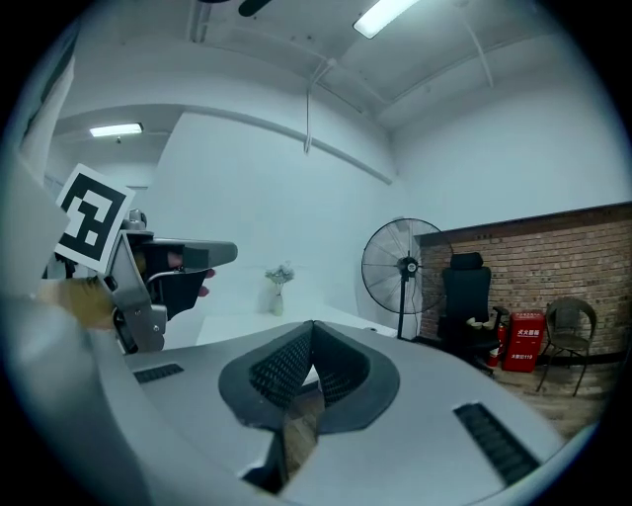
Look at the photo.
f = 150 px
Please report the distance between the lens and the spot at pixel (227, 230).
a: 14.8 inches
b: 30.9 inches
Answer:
b
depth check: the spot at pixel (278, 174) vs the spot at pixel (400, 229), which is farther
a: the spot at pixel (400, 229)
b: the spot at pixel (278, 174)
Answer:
a
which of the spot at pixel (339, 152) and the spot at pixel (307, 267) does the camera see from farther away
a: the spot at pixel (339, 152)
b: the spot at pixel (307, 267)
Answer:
a
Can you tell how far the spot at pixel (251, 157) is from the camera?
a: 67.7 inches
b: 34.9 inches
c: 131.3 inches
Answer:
b
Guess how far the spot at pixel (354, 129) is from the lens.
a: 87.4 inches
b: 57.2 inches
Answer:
b
